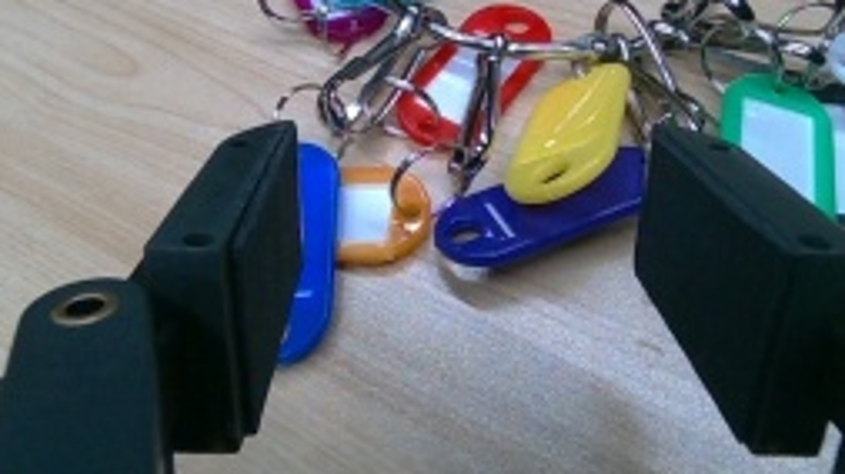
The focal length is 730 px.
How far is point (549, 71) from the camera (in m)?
0.167
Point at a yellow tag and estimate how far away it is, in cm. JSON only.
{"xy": [569, 145], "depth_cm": 13.3}
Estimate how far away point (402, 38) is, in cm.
16.9
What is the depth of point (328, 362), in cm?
12.9
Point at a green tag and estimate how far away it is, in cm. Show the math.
Position in the image: (776, 115)
Edge pixels: (728, 86), (832, 164)
Apparent size = √((832 - 728)² + (164 - 86)²) = 130 px
Physical size ≈ 2.4 cm
Distance = focal length × physical size / apparent size = 730 × 2.4 / 130 = 13.5 cm
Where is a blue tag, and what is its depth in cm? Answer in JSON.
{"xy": [318, 171], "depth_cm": 14.8}
